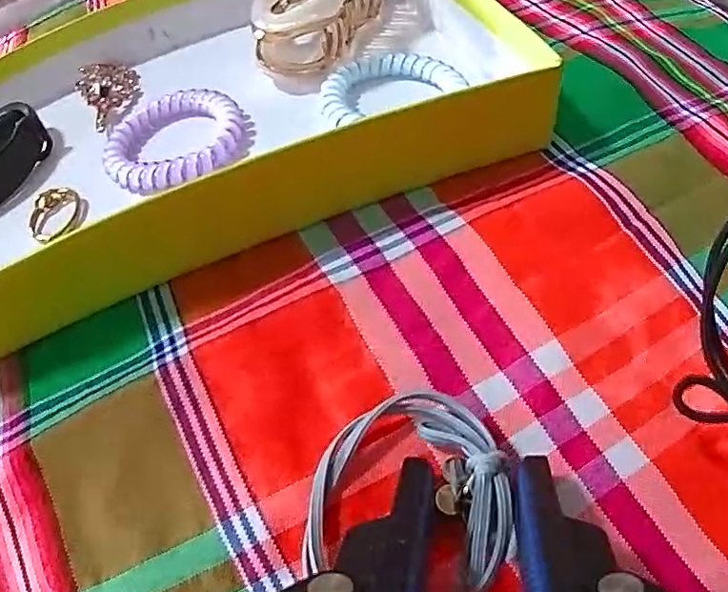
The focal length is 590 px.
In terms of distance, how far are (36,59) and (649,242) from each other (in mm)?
269

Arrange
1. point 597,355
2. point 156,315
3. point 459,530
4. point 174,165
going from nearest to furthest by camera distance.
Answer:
point 459,530 < point 597,355 < point 156,315 < point 174,165

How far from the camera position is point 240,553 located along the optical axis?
0.12 metres

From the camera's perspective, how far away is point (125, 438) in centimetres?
13.9

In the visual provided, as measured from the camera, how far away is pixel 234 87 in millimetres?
222

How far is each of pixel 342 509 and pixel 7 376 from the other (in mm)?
113

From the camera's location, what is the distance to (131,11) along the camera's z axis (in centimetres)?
23.4

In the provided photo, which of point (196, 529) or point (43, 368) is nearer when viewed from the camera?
point (196, 529)

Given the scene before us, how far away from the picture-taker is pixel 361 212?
6.96 inches

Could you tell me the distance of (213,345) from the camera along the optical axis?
0.15 metres

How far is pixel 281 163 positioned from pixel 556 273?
8.0 centimetres

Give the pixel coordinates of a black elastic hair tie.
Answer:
[719,279]

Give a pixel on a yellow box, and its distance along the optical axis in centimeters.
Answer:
(194, 230), 15.6 centimeters

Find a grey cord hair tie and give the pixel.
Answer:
(376,460)

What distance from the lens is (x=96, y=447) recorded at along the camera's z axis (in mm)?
138

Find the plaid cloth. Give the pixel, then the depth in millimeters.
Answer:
[310, 356], 148 millimeters

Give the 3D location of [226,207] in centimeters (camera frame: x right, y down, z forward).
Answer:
(-3.8, -2.4, 15.5)

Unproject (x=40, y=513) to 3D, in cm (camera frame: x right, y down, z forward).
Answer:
(-8.7, 5.4, 12.9)

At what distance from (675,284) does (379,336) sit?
0.09 metres

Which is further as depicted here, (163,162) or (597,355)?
(163,162)

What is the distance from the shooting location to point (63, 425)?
14.2 centimetres
